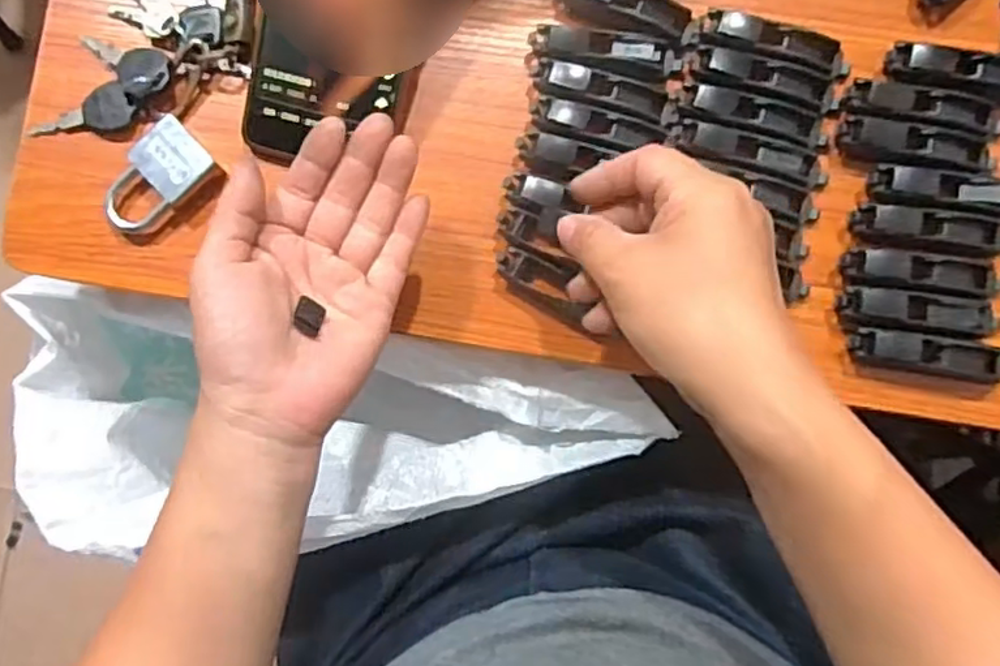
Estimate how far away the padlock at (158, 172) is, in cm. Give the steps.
Edge pixels: (194, 137), (109, 224)
Physical size: about 6.3 cm
Apparent size = sqrt((194 - 109)^2 + (224 - 137)^2) = 122 px
Focal length: about 780 px
Depth = focal length * physical size / apparent size = 780 * 6.3 / 122 = 40.3 cm
